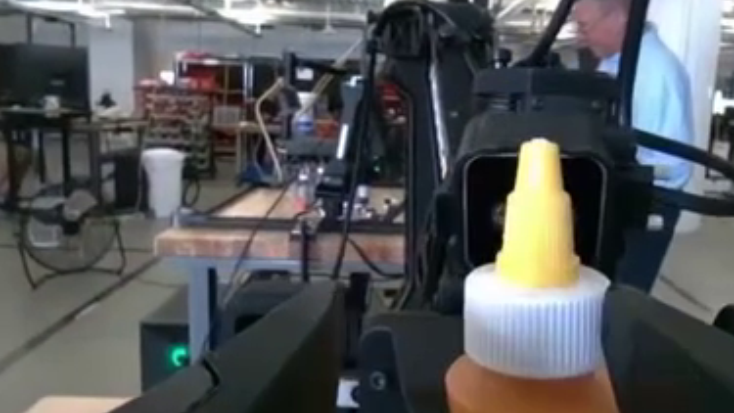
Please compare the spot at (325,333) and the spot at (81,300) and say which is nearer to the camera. the spot at (325,333)
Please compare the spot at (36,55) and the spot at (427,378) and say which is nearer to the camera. the spot at (427,378)
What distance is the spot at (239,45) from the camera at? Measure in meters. 5.35 metres
